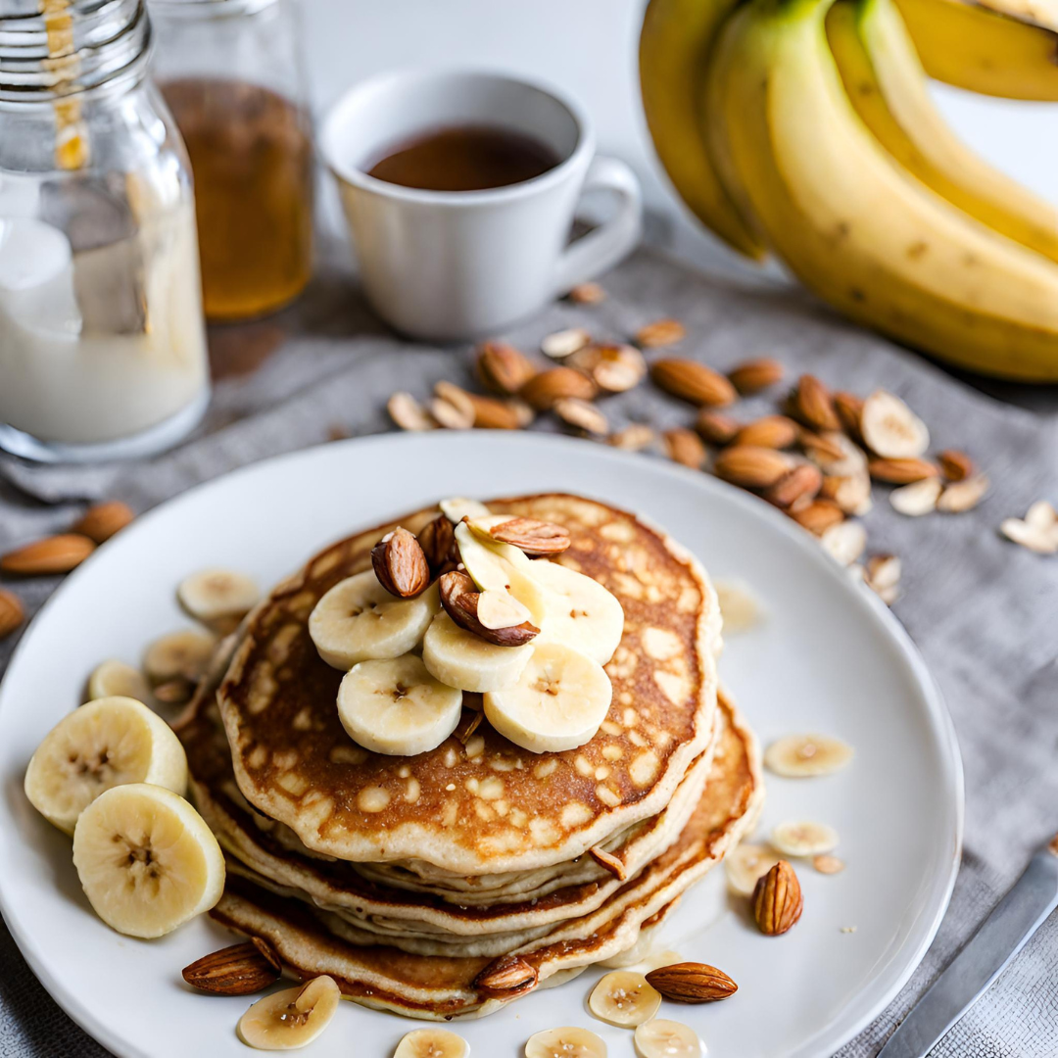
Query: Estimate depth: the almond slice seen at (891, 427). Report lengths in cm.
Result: That's 55.7 cm.
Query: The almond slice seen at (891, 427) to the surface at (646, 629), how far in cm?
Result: I'd say 16.1 cm.
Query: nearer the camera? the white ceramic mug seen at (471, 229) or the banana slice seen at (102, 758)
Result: The banana slice is nearer.
